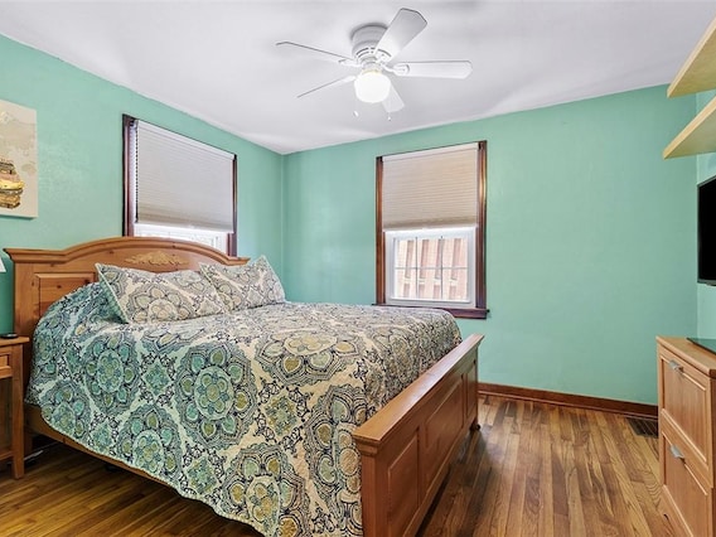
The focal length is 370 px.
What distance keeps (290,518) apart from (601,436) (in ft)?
7.47

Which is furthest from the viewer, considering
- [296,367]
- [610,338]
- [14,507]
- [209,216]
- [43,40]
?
[209,216]

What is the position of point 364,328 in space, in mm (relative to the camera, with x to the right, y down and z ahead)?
(35, 293, 1812)

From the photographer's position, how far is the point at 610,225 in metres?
2.98

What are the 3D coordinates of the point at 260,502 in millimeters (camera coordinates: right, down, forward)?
(-363, 871, 1386)

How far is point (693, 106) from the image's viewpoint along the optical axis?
2.72 meters

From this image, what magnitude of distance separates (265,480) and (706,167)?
131 inches

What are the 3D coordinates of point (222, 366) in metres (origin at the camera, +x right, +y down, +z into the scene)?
(-0.55, 0.40, 1.51)

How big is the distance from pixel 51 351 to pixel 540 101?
388cm

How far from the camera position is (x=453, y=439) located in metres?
2.10

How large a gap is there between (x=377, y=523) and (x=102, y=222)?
273cm

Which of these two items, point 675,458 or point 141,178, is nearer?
point 675,458

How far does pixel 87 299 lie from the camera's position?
220 centimetres

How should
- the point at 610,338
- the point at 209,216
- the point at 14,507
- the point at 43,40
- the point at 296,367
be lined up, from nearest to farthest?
1. the point at 296,367
2. the point at 14,507
3. the point at 43,40
4. the point at 610,338
5. the point at 209,216

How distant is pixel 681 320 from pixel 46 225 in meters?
4.53

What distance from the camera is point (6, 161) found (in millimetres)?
2241

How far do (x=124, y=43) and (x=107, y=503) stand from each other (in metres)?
2.62

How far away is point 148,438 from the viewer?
1.71m

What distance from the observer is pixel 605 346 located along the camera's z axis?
2987 millimetres

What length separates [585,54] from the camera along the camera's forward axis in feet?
7.91

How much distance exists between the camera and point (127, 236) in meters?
2.87

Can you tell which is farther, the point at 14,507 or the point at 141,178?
the point at 141,178

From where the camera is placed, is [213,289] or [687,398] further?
[213,289]
